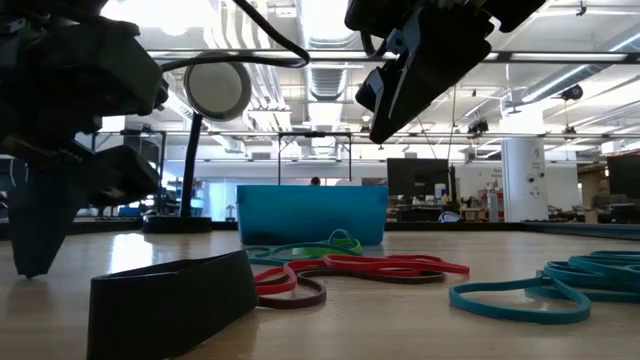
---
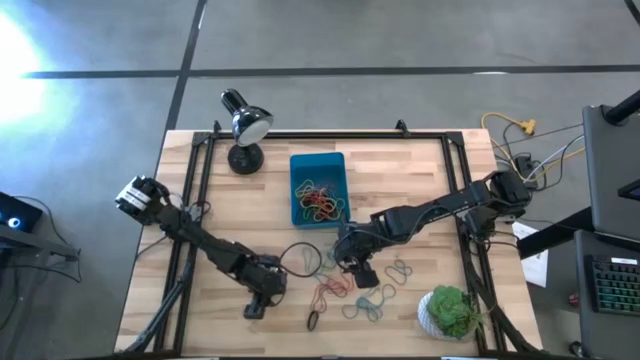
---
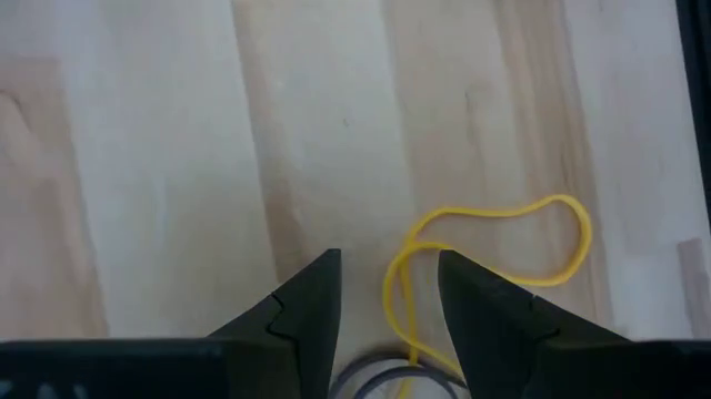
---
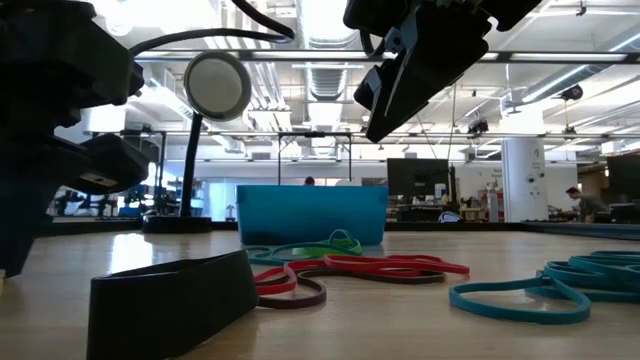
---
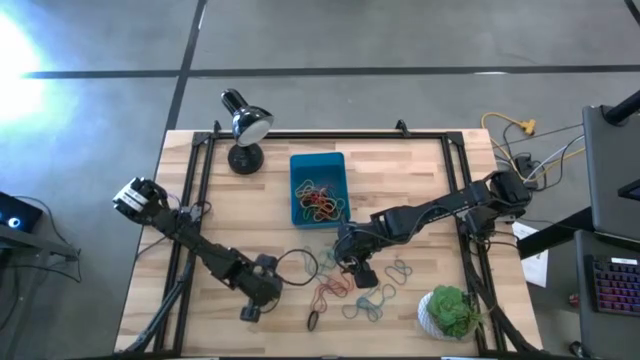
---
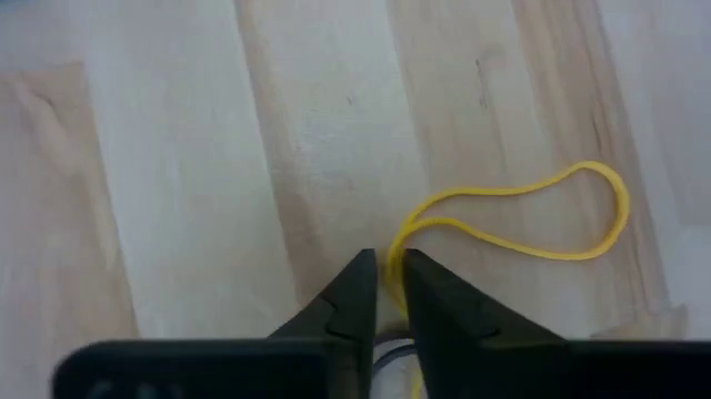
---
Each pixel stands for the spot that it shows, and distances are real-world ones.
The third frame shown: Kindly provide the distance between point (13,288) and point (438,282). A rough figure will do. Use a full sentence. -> From point (13,288) to point (438,282) it is 11cm.
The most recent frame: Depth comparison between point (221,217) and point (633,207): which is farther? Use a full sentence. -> Of the pair point (221,217) and point (633,207), the one farther out is point (633,207).
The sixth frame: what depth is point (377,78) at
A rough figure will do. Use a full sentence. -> The distance between the camera and point (377,78) comes out to 11cm.
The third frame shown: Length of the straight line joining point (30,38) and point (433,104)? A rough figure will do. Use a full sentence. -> The distance from point (30,38) to point (433,104) is 11cm.
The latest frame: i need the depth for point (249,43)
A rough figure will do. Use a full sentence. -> The z-distance from the camera to point (249,43) is 10cm.
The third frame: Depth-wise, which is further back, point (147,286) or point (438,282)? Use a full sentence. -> For point (147,286) versus point (438,282), the deeper object is point (438,282).
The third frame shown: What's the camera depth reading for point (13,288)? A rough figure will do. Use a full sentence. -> Looking through the camera, point (13,288) is about 8cm away.
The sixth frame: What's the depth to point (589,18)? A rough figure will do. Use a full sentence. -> From where the picture was taken, point (589,18) is about 12cm away.
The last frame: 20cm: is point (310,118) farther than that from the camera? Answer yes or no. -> No.
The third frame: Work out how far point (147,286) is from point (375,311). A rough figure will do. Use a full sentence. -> The straight-line distance between point (147,286) and point (375,311) is 6cm.
